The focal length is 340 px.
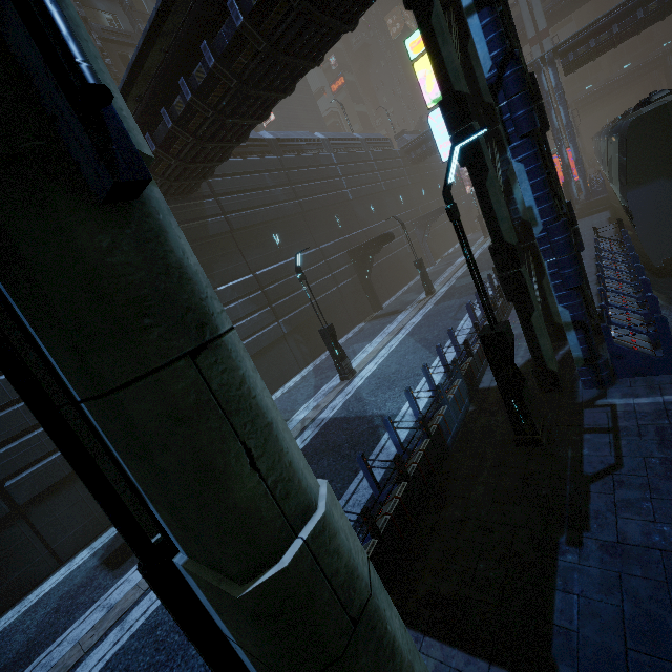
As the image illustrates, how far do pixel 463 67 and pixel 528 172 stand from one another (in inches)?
158

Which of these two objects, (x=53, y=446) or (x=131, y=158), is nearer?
(x=131, y=158)

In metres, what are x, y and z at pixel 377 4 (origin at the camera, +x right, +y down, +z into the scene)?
(9.26, -73.95, 75.00)

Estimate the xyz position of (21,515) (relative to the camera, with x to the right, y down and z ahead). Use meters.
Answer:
(-9.43, 5.37, 10.08)

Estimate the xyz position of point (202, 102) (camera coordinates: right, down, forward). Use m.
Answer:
(-3.90, -6.80, 9.78)

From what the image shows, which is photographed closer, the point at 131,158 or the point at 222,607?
the point at 131,158

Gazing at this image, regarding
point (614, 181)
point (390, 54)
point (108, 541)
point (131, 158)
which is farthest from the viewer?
point (390, 54)

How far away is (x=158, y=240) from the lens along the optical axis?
1544 millimetres

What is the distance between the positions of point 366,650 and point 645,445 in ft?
20.0

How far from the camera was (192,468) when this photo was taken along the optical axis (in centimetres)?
152

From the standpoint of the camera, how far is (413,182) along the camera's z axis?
35312 millimetres

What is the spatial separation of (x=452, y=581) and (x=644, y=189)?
13.3 meters

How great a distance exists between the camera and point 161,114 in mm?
10859

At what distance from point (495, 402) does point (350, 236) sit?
62.3 ft

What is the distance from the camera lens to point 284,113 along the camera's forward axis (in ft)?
129

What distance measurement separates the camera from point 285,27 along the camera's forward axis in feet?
26.6

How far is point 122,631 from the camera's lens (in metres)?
6.80

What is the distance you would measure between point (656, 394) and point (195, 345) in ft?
27.5

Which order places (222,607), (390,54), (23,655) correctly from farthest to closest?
(390,54) > (23,655) > (222,607)

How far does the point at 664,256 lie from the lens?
11375mm

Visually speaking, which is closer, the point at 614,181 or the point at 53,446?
the point at 53,446

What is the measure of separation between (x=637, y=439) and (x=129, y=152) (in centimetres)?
777

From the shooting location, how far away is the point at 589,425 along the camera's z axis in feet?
21.1
